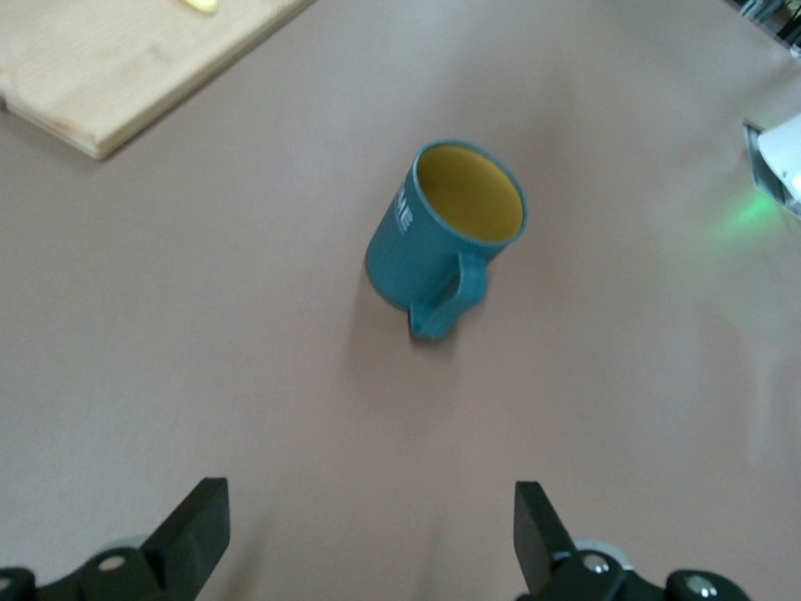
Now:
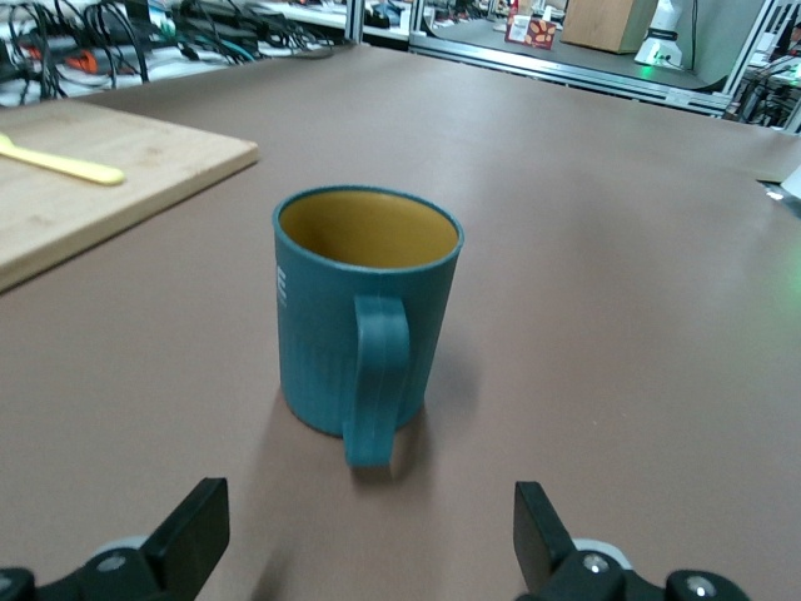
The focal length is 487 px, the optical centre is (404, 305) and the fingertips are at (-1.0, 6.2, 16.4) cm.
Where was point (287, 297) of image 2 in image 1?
[407, 231]
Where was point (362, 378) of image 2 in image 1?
[453, 302]
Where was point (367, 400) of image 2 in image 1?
[447, 308]
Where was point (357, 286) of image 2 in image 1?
[462, 247]
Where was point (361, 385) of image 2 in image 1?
[448, 302]
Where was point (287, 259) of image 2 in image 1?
[419, 212]
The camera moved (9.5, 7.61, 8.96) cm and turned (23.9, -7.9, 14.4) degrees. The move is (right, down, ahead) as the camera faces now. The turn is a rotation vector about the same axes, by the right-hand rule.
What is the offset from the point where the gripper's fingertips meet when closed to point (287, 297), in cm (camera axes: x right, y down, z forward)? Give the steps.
Match in image 1: (407, 231)
Lens distortion: small
With the camera's turn undone = (407, 231) rotated by (-23.9, 7.9, -14.4) degrees = (483, 429)
Parallax in x = 483 - 287 = 196 px
Pixels from centre = 483 - 404 = 79 px
Depth = (focal length × move right - pixels from centre × move ahead) / parallax = (487 × 9.5 - 79 × 8.96) / 196 = (4626.5 - 707.84) / 196 = 3918.66 / 196 = 20.0 cm
Right of the camera = (x - centre x) × depth / focal length = (287 - 404) × 20.0 / 487 = -4.8 cm
Down from the camera = (y - centre y) × depth / focal length = (297 - 305) × 20.0 / 487 = -0.3 cm
Offset = (right, down, depth) - fingertips = (-4.8, -0.3, 20.0) - (-1.0, 6.2, 16.4) = (-3.8, -6.5, 3.6) cm
If I closed now, would that point be between the fingertips? no
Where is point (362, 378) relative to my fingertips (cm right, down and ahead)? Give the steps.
Match in image 1: (453, 302)
Lens distortion: small
With the camera's turn undone = (453, 302) rotated by (-23.9, 7.9, -14.4) degrees = (555, 494)
Parallax in x = 555 - 362 = 193 px
Pixels from centre = 555 - 404 = 151 px
Depth = (focal length × move right - pixels from centre × move ahead) / parallax = (487 × 9.5 - 151 × 8.96) / 193 = (4626.5 - 1352.96) / 193 = 3273.54 / 193 = 17.0 cm
Right of the camera = (x - centre x) × depth / focal length = (362 - 404) × 17.0 / 487 = -1.5 cm
Down from the camera = (y - centre y) × depth / focal length = (378 - 305) × 17.0 / 487 = 2.5 cm
Offset = (right, down, depth) - fingertips = (-1.5, 2.5, 17.0) - (-1.0, 6.2, 16.4) = (-0.5, -3.7, 0.6) cm
If I closed now, would that point be between the fingertips? no
